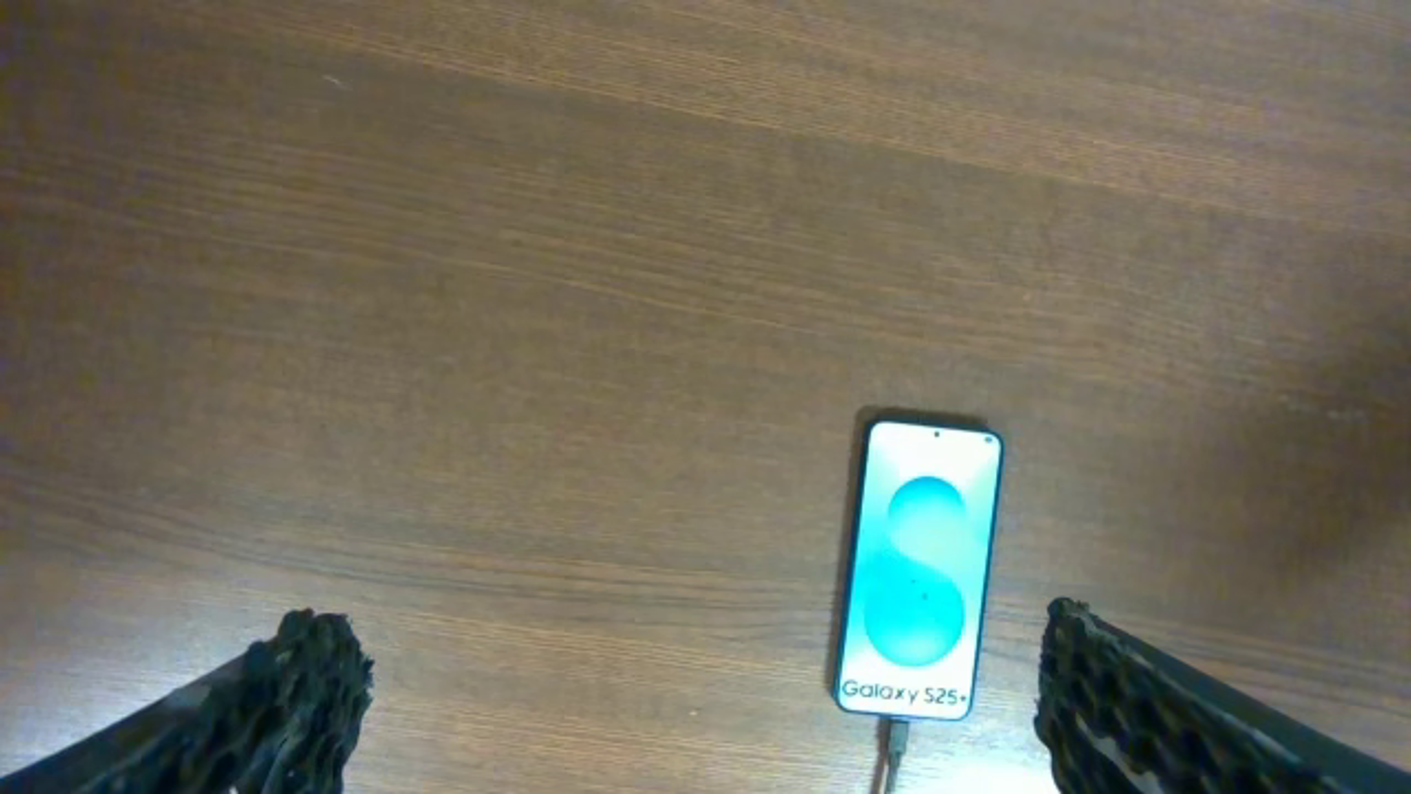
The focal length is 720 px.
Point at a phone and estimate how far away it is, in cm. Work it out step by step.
Position in the image: (929, 466)
Opposite edges: (900, 715), (935, 423)
Span in pixels = sqrt((935 - 900)**2 + (715 - 423)**2) = 294 px
Physical span ~ 15.7 cm
Depth = focal length * physical span / span in pixels = 720 * 15.7 / 294 = 38.4 cm
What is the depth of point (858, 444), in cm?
38.8
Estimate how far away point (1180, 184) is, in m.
0.401
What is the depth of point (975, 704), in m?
0.395
